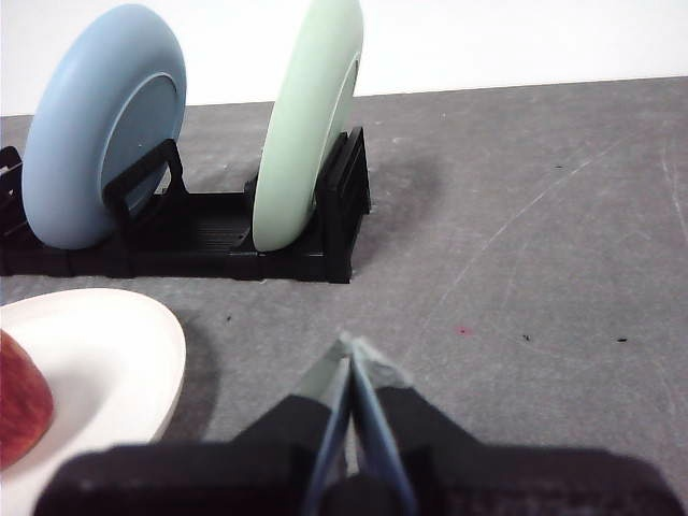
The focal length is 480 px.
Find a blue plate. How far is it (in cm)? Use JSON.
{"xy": [102, 119], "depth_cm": 31.6}
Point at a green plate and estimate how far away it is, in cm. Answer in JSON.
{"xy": [306, 123], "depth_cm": 27.2}
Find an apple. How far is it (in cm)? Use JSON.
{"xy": [22, 399], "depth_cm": 23.9}
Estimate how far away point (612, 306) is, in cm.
30.5
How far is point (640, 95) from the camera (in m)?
0.609
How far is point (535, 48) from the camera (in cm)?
67.2
